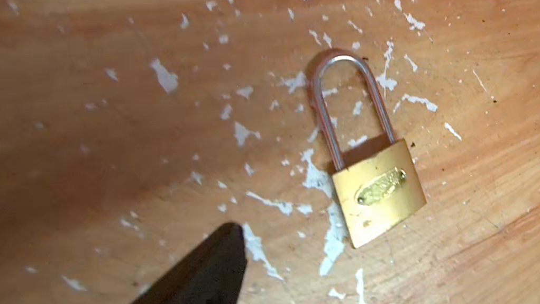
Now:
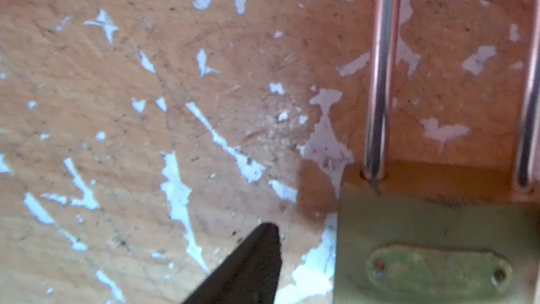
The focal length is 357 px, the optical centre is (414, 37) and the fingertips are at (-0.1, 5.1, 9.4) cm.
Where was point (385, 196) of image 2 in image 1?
[350, 168]
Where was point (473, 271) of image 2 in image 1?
[392, 178]
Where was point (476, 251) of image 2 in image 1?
[390, 170]
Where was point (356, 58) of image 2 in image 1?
[312, 132]
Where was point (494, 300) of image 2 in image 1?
[405, 185]
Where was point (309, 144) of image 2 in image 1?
[308, 180]
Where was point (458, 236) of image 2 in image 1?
[381, 167]
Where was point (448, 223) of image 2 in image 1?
[376, 164]
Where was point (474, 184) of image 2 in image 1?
[377, 150]
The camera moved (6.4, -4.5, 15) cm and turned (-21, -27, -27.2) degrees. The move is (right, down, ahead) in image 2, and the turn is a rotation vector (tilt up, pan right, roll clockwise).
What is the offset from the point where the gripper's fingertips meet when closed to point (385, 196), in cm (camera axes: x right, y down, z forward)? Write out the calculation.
In image 1: (350, 168)
Lens distortion: small
Corrected for the turn = (350, 168) rotated by (21, 27, 27.2) degrees = (496, 33)
Disparity in y = 33 - 196 = -163 px
Pixels from centre = 33 - 37 = -4 px
Depth = (focal length * move down - pixels from centre * move ahead) / disparity = (357 * (-4.5) - (-4) * 15) / (-163) = (-1606.5 - (-60)) / (-163) = -1546.5 / (-163) = 9.5 cm
Right of the camera: about -0.8 cm
Down from the camera: about 4.0 cm
Offset = (right, down, depth) - fingertips = (-0.8, 4.0, 9.5) - (-0.1, 5.1, 9.4) = (-0.7, -1.1, 0.1) cm
Would closing now pinch that exact spot? maybe
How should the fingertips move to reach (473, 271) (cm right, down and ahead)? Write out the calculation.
In image 1: (392, 178)
Lens distortion: small
Corrected for the turn = (392, 178) rotated by (21, 27, 27.2) degrees = (527, 61)
Disparity in y = 61 - 271 = -210 px
Pixels from centre = 61 - 37 = 24 px
Depth = (focal length * move down - pixels from centre * move ahead) / disparity = (357 * (-4.5) - 24 * 15) / (-210) = (-1606.5 - 360) / (-210) = -1966.5 / (-210) = 9.4 cm
Right of the camera: about 1.6 cm
Down from the camera: about 5.8 cm
Offset = (right, down, depth) - fingertips = (1.6, 5.8, 9.4) - (-0.1, 5.1, 9.4) = (1.7, 0.7, 0.0) cm
Would closing now pinch that exact spot? yes
